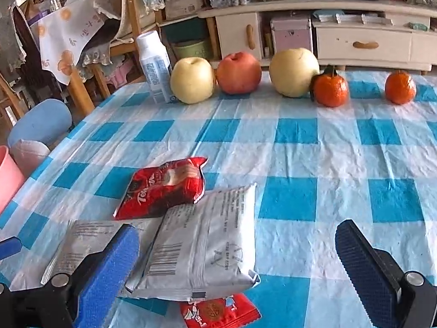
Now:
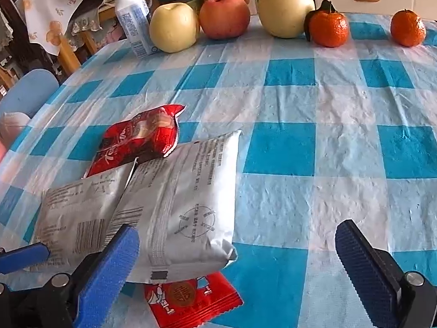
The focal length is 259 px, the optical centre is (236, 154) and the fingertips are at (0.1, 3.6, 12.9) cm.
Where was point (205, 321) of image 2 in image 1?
out of view
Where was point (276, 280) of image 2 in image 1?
[286, 301]
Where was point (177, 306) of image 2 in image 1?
[209, 320]
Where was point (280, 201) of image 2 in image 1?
[288, 241]
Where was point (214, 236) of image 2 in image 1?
[242, 266]
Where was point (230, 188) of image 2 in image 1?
[251, 230]
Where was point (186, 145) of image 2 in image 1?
[212, 193]
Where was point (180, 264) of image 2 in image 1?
[215, 286]
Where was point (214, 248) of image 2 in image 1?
[243, 274]
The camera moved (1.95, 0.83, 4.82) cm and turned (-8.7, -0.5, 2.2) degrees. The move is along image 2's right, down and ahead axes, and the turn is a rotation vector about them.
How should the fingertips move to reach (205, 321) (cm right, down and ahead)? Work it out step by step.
Match in image 1: out of view, so can't triangulate
Depth ≈ 12.2 cm
Right of the camera ≈ -1.7 cm
Down from the camera ≈ 9.3 cm
From the fingertips = (right, down, depth) - fingertips = (-1.7, 9.3, 12.2) - (0.1, 3.6, 12.9) = (-1.8, 5.7, -0.7) cm
Is that point where the fingertips would close? no
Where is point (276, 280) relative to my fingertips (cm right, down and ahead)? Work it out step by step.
Match in image 1: (286, 301)
Lens distortion: too large to triangulate
Depth ≈ 14.3 cm
Right of the camera ≈ 2.5 cm
Down from the camera ≈ 7.7 cm
From the fingertips = (right, down, depth) - fingertips = (2.5, 7.7, 14.3) - (0.1, 3.6, 12.9) = (2.4, 4.1, 1.4) cm
Is that point where the fingertips would close? no
